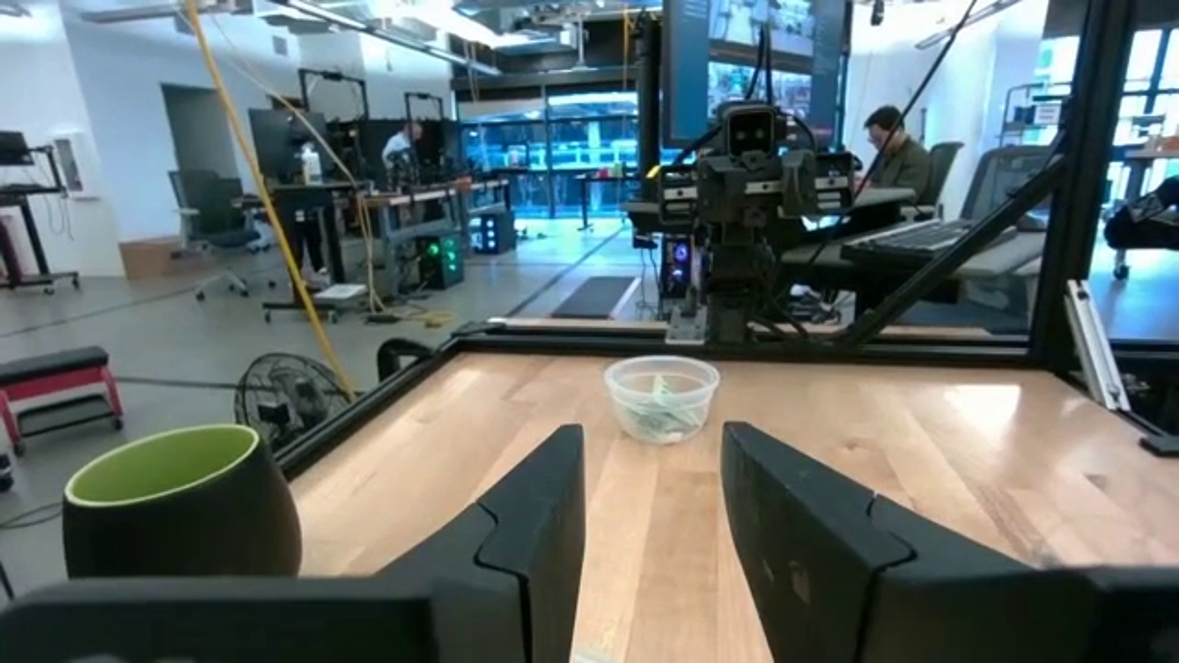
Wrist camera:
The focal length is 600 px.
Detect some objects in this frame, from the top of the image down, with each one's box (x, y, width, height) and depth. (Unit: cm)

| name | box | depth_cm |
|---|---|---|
| computer monitor | [661, 0, 188, 147] | 124.3 |
| computer monitor | [249, 109, 86, 73] | 445.9 |
| black office chair | [169, 169, 94, 131] | 526.4 |
| black computer tower | [472, 210, 44, 44] | 574.0 |
| black keyboard | [840, 219, 175, 48] | 97.1 |
| black computer tower | [416, 232, 48, 57] | 519.5 |
| black floor mat | [551, 276, 86, 44] | 435.4 |
| red step stool | [0, 346, 123, 111] | 270.9 |
| black fan | [234, 354, 114, 97] | 182.3 |
| clear plastic bowl | [604, 355, 116, 89] | 52.5 |
| black and green cup | [63, 425, 239, 153] | 29.0 |

